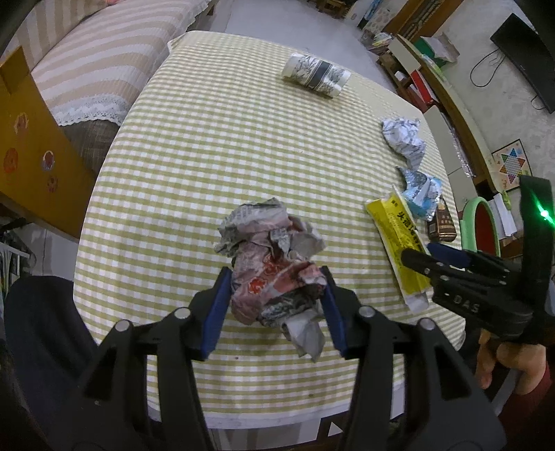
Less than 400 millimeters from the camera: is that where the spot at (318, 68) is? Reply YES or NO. YES
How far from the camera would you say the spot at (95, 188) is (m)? It's roughly 0.143 meters from the lens.
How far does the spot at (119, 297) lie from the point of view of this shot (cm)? It's about 12.7 centimeters away.
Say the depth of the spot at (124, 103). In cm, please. Looks like 26.0 centimeters.
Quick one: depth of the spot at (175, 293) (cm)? About 14.4 centimeters.
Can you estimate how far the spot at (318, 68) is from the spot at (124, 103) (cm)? ~32.0 centimeters
